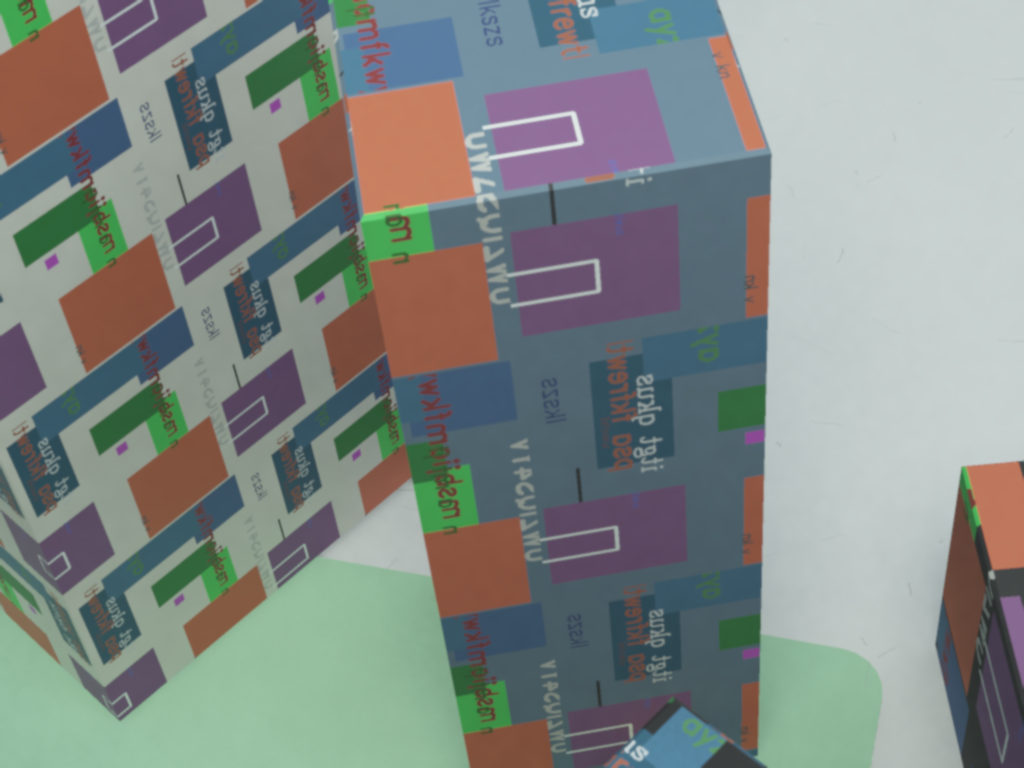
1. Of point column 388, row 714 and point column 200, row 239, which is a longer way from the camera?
Probably point column 388, row 714.
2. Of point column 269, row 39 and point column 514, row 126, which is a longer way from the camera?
Probably point column 269, row 39.
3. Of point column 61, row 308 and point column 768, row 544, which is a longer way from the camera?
Probably point column 768, row 544.
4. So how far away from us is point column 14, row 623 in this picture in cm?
That's 50.1 cm.
